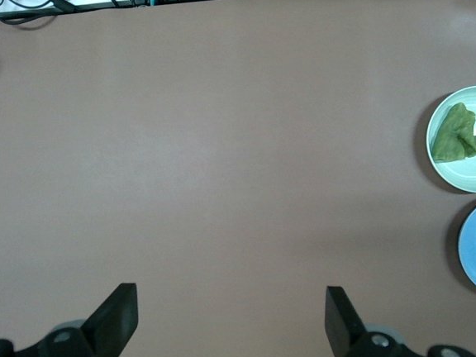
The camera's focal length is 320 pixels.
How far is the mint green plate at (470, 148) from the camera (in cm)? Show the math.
Actual size ≈ 19.5 cm
Edge pixels: (470, 87), (470, 191)
Size in the image = 191 − 87 = 104 px
Distance = focal length × actual size ÷ size in the image = 320 × 19.5 ÷ 104 = 60.0 cm
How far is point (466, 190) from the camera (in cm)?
59.9
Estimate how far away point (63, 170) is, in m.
0.64
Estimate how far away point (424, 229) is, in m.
0.62
